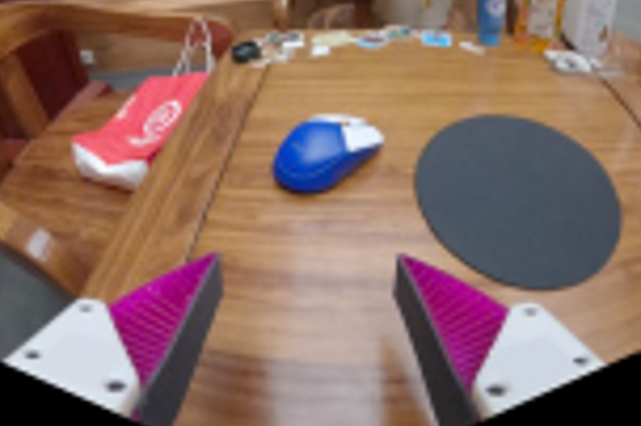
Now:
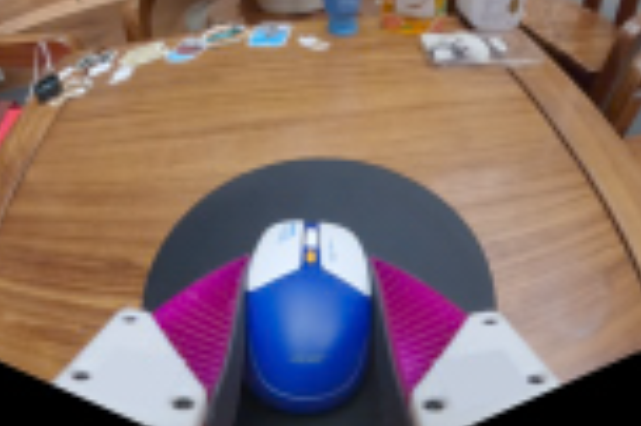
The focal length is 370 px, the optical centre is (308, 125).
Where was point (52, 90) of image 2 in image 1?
[251, 54]
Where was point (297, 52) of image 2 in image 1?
[461, 53]
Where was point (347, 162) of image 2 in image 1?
[522, 120]
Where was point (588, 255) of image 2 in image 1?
out of view
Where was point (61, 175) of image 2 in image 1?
[295, 114]
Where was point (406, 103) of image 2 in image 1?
[546, 92]
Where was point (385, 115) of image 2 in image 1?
[535, 98]
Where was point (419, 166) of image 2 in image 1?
[563, 127]
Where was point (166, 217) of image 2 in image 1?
[411, 143]
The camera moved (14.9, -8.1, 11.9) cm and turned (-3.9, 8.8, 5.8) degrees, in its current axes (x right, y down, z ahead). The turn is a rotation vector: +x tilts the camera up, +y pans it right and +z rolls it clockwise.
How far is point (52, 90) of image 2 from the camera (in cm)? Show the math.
Match in image 1: (251, 54)
Lens distortion: too large to triangulate
Depth by eye ≈ 38.0 cm
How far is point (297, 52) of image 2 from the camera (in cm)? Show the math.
Match in image 1: (461, 53)
Lens distortion: too large to triangulate
Depth by eye ≈ 41.6 cm
